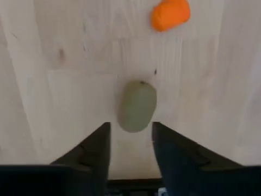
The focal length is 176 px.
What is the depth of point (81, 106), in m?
0.268
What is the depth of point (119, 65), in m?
0.243
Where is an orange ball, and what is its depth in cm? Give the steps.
Pixel: (170, 14)
Edge pixels: (149, 16), (189, 16)
Size in pixels = 189 - 149 = 40 px
Real size ≈ 4.4 cm
Depth = focal length · real size / size in pixels = 176 · 4.4 / 40 = 19.4 cm
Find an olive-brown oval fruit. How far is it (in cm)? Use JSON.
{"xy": [137, 106], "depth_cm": 21.9}
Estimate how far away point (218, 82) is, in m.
0.248
